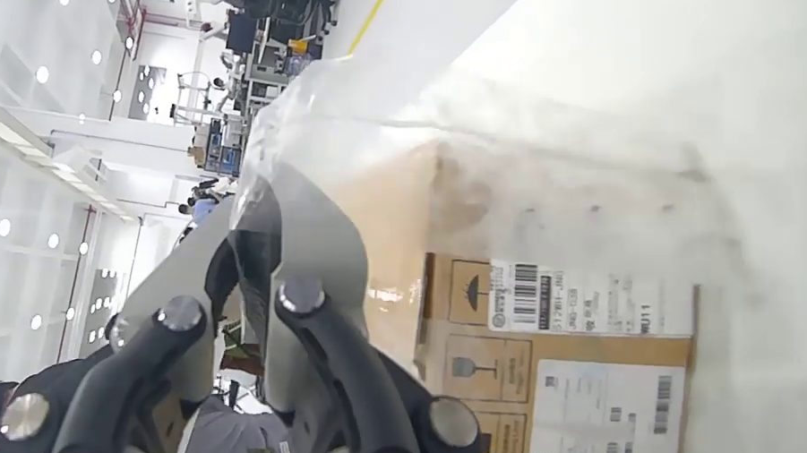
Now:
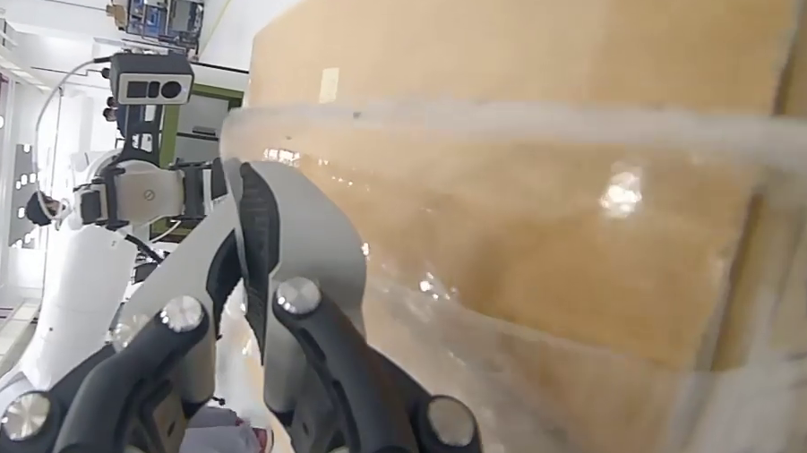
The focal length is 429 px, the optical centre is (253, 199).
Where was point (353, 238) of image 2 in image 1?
moved
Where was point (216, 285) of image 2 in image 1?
on the gripper
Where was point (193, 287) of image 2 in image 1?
on the gripper
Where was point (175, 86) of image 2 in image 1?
hidden
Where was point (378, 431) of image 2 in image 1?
on the gripper
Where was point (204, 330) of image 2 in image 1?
on the gripper
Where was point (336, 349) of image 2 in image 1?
on the gripper
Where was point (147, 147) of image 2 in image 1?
hidden
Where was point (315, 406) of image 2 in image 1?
on the gripper
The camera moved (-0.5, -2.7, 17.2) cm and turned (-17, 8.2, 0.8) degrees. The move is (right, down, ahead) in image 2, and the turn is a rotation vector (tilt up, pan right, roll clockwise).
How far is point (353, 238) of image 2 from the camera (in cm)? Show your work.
Same point in image 1: it moved, so can't triangulate
Depth ≈ 10.0 cm
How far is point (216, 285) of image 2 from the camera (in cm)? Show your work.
Same point in image 1: it moves with the camera, so can't triangulate
Depth ≈ 9.7 cm
